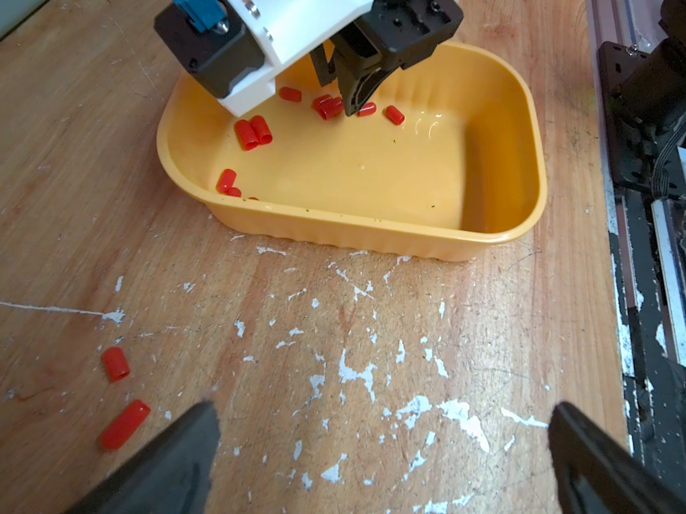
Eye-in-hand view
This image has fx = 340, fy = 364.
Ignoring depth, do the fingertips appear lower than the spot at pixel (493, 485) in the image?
no
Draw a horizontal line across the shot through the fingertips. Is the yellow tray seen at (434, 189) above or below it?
above
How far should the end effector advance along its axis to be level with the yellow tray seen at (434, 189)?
20.7 cm
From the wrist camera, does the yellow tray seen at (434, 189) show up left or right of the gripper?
right
